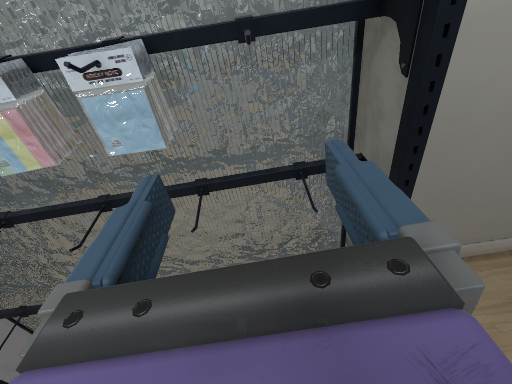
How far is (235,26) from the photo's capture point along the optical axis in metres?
0.32

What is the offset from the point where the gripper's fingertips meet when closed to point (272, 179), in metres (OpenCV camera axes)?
(0.036, -0.014, 0.309)

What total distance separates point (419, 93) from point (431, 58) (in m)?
0.03

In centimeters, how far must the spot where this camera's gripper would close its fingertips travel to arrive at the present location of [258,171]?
31.0

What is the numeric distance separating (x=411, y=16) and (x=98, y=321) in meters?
0.35

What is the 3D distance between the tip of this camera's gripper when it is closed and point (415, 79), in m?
0.24

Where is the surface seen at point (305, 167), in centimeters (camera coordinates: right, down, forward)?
(8.6, -4.3, 44.9)

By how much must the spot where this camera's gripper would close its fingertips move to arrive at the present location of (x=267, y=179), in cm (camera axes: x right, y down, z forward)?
(2.7, -1.4, 30.8)

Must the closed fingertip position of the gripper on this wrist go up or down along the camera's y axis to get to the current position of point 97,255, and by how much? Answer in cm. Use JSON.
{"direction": "down", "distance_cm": 3.2}

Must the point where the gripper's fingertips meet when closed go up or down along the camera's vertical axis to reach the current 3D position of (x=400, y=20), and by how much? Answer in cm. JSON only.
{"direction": "up", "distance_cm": 17.8}

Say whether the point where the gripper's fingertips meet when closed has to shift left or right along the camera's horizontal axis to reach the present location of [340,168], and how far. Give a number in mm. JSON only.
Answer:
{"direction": "right", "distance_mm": 45}

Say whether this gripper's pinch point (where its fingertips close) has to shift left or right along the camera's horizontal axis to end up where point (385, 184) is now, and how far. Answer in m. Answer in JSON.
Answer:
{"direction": "right", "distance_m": 0.057}

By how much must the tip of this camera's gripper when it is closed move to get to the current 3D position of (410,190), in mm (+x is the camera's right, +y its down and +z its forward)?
(220, 6, 204)

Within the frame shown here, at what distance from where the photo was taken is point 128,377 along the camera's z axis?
49 millimetres

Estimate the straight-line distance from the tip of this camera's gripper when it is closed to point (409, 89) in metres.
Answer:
0.25

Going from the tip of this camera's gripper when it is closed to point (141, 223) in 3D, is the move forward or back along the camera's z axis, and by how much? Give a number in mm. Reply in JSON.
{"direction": "back", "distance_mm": 39}

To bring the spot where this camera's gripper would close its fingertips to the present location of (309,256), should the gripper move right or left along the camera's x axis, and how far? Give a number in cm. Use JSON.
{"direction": "right", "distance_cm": 2.0}

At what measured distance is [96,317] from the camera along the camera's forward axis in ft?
0.20

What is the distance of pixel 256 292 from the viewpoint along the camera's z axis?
6.0 cm
